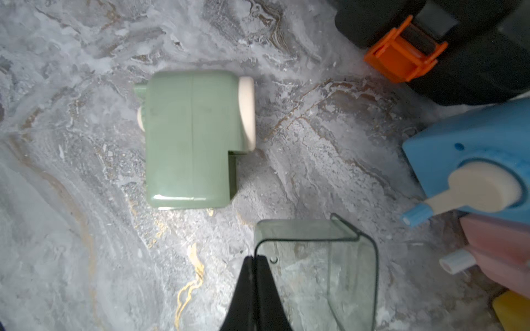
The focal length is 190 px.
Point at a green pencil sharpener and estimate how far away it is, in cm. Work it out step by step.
Pixel: (190, 137)
Endpoints: (145, 141), (255, 137)
Size in pixels = √((255 − 145)² + (141 − 137)²) = 110 px
Real size ≈ 6.2 cm
Distance from the camera = focal length × real size / size in pixels = 190 × 6.2 / 110 = 10.7 cm
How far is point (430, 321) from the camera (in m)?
0.162
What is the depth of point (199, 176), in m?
0.103
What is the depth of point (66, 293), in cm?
15.2
